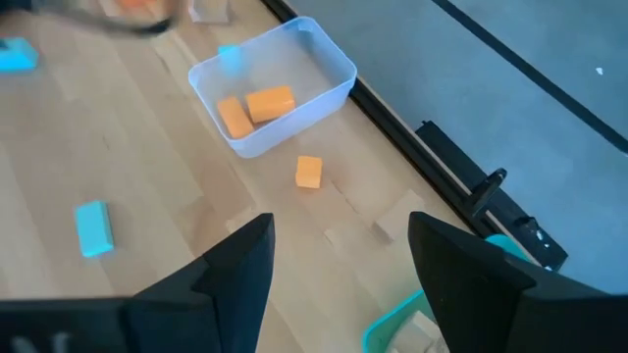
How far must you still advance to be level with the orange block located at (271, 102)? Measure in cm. 34.3 centimeters
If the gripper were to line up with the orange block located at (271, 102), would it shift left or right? Left
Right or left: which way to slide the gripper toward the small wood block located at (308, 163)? Left
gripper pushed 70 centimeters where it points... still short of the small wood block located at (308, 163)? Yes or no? No
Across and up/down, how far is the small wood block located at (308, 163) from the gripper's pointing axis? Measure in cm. Left by 1.8 centimeters, down by 6.8 centimeters
